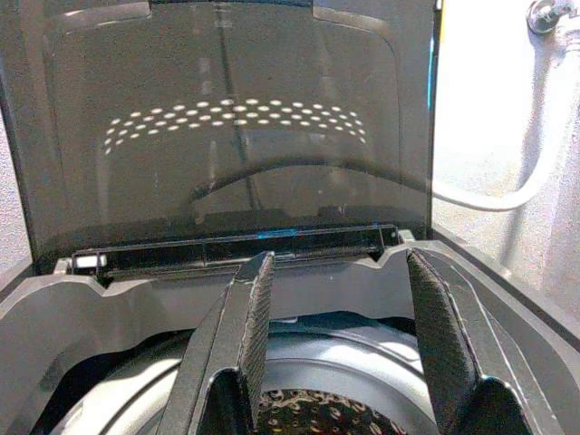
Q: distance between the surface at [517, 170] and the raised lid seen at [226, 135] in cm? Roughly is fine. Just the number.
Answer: 53
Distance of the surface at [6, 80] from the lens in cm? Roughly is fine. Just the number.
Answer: 31
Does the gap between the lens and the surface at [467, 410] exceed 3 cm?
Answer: Yes.
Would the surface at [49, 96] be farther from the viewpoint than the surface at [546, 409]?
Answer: Yes.
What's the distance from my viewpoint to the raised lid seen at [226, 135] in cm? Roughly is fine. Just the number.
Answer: 37
